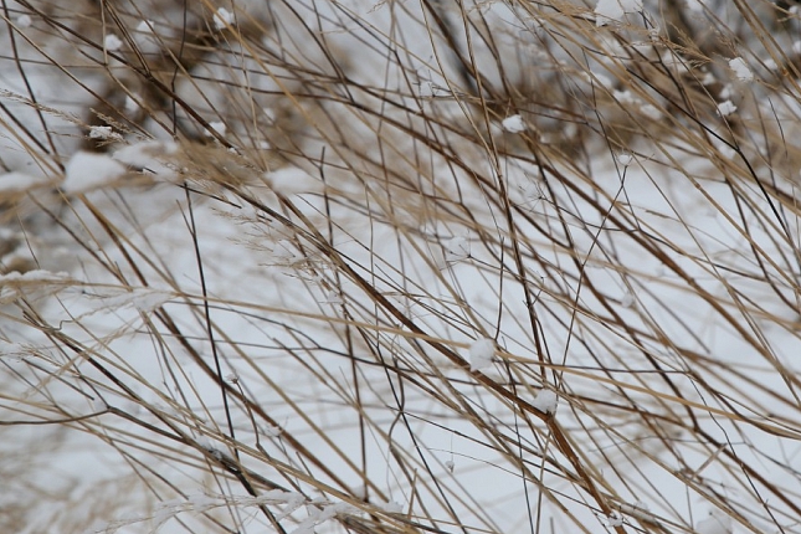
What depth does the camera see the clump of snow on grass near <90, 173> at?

The clump of snow on grass near <90, 173> sits about 535 millimeters away.

